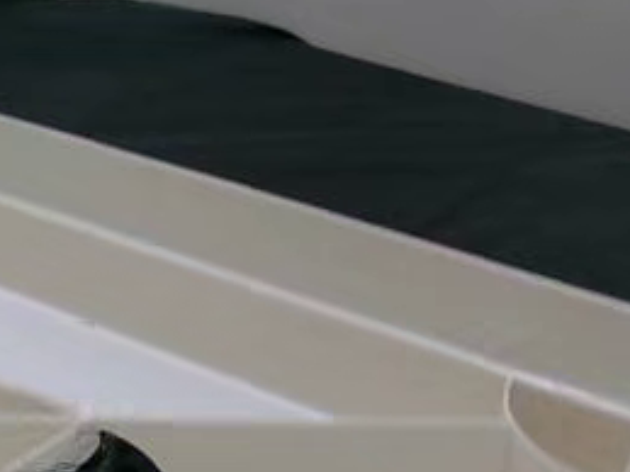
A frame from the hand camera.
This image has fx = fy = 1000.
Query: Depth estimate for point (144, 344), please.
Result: 32.4 cm
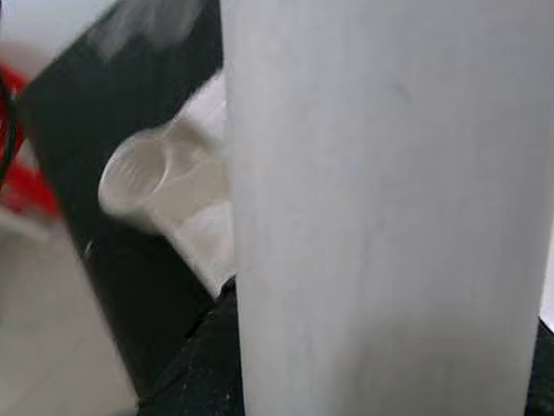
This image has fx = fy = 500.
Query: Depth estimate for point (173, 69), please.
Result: 41.7 cm
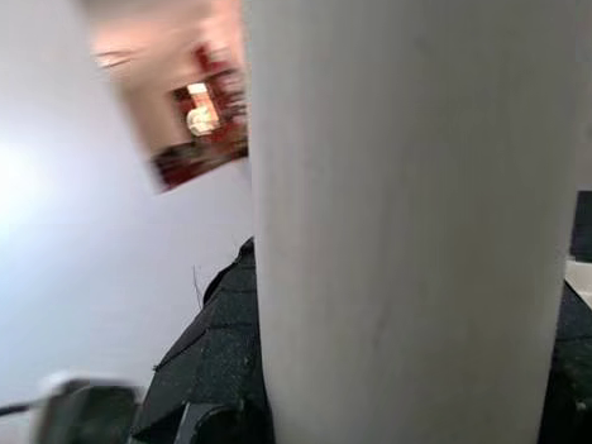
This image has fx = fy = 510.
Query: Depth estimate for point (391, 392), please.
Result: 5.4 cm
